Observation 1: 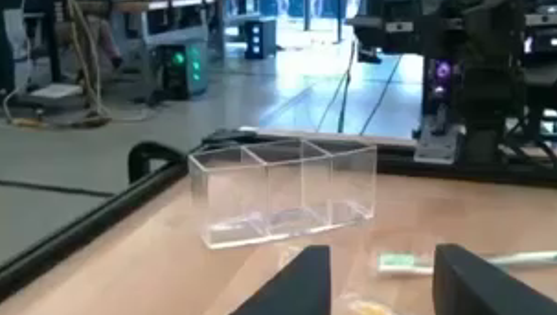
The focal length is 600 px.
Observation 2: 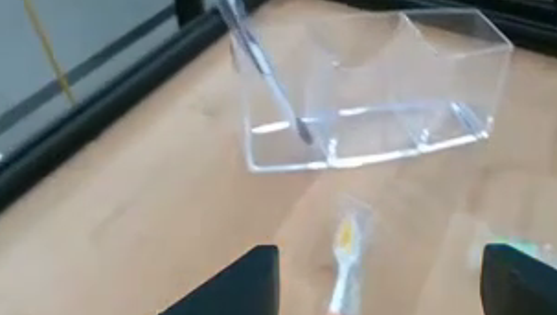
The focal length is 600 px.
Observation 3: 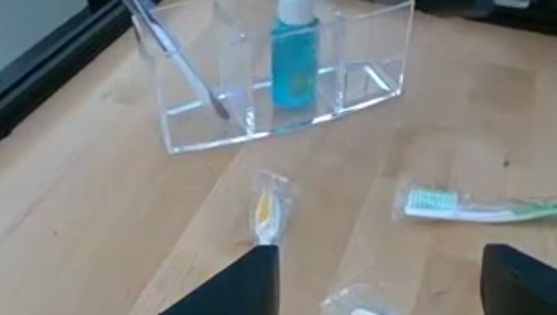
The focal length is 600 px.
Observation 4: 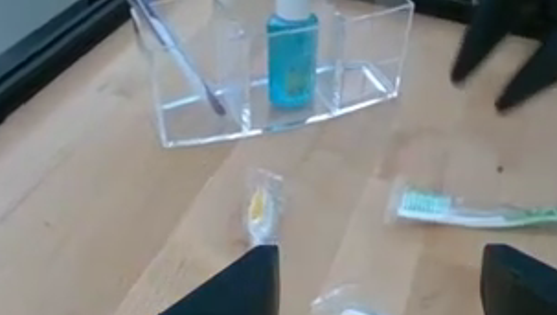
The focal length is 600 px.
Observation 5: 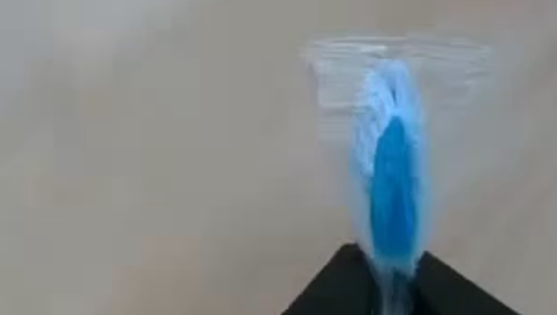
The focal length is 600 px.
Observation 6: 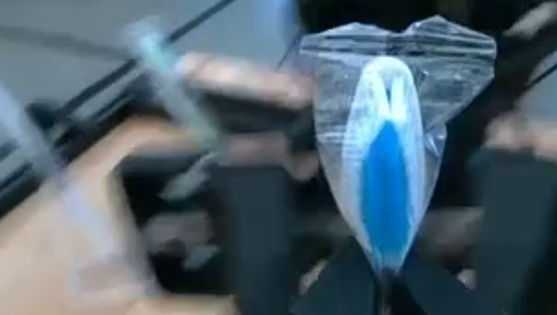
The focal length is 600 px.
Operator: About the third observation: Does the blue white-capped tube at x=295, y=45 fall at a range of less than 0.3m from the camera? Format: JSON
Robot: {"result": false}
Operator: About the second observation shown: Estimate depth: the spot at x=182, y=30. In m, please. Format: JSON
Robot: {"result_m": 0.53}
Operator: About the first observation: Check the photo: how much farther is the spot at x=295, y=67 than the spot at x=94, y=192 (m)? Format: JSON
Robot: {"result_m": 2.72}
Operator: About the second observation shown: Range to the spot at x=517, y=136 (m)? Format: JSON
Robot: {"result_m": 0.44}
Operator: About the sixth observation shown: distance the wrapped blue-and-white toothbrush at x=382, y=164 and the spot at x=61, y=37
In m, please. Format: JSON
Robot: {"result_m": 3.30}
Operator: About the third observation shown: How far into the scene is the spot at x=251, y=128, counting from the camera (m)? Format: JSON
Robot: {"result_m": 0.42}
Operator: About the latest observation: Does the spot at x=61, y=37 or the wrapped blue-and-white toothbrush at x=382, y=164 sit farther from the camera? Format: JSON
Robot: {"result": "spot at x=61, y=37"}
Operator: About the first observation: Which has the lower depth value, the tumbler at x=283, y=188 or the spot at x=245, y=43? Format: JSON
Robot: {"result": "tumbler at x=283, y=188"}
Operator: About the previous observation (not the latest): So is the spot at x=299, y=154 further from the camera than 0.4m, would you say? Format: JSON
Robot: {"result": false}
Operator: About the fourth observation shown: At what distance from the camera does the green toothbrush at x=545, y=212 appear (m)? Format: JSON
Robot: {"result_m": 0.36}
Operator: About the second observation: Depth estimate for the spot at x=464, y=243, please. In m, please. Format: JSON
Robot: {"result_m": 0.36}
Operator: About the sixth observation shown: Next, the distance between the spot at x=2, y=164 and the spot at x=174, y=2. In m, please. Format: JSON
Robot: {"result_m": 1.82}
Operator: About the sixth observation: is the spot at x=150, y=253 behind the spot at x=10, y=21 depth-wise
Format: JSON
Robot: {"result": false}
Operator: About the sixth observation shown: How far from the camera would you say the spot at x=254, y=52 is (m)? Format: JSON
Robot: {"result_m": 3.08}
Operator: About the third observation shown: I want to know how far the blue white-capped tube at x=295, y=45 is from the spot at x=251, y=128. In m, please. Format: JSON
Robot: {"result_m": 0.07}
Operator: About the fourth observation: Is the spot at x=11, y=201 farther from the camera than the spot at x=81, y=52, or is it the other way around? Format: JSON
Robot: {"result": "spot at x=81, y=52"}
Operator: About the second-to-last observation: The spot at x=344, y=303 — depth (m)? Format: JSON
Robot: {"result_m": 0.08}
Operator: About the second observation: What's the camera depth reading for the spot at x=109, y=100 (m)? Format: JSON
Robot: {"result_m": 0.45}
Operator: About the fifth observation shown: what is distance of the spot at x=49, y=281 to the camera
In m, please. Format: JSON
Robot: {"result_m": 0.17}
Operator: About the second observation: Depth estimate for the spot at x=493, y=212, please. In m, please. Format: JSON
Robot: {"result_m": 0.38}
